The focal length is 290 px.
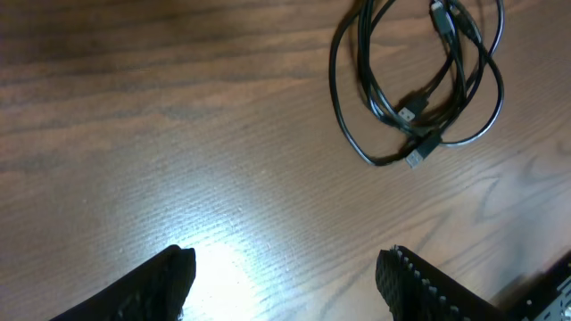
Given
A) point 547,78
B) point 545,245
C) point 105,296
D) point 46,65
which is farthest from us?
point 545,245

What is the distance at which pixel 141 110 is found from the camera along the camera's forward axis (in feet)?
0.580

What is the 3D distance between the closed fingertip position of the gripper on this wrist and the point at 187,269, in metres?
0.036

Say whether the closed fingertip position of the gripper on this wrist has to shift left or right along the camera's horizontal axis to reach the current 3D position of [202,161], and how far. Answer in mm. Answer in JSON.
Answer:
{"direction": "left", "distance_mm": 57}

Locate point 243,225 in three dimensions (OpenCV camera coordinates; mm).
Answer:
(-34, 48, 217)

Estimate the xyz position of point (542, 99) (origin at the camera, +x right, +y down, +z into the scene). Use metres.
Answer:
(0.316, -0.076, 0.355)

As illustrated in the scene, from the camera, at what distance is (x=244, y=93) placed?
201 mm

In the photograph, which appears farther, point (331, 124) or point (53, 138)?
point (331, 124)

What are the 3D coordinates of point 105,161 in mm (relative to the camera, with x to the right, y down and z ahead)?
(-110, 1, 173)

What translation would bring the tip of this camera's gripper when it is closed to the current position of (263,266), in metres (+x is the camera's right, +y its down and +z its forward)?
(-0.018, 0.050, 0.135)

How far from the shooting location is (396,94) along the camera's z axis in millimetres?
257

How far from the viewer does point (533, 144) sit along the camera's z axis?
1.193 ft

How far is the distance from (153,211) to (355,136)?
0.166 m

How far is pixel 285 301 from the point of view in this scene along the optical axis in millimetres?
246

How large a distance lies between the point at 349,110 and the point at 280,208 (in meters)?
0.098

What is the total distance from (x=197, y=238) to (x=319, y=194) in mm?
101

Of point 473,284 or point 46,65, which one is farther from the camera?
point 473,284

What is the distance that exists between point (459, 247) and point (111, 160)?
362mm

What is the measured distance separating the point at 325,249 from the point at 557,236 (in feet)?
1.362

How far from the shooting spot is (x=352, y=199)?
257 mm

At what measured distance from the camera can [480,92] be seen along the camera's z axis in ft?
0.996

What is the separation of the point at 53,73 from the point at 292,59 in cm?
14.5

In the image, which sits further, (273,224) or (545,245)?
(545,245)

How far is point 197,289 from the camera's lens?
211 millimetres

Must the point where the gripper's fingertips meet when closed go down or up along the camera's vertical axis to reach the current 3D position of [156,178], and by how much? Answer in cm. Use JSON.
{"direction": "up", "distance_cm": 2.2}

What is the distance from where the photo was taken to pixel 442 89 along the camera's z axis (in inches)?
11.03

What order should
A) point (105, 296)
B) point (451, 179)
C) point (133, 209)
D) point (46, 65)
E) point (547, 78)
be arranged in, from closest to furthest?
point (105, 296)
point (46, 65)
point (133, 209)
point (451, 179)
point (547, 78)
